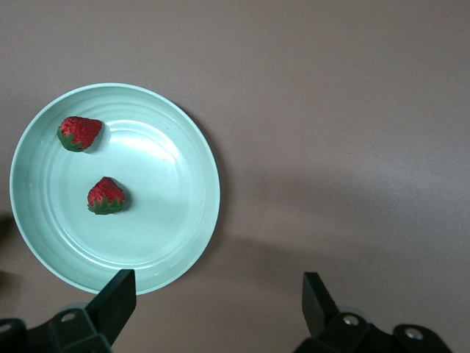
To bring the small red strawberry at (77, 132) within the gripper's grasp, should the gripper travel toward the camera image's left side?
yes

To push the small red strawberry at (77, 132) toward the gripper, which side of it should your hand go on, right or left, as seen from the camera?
left

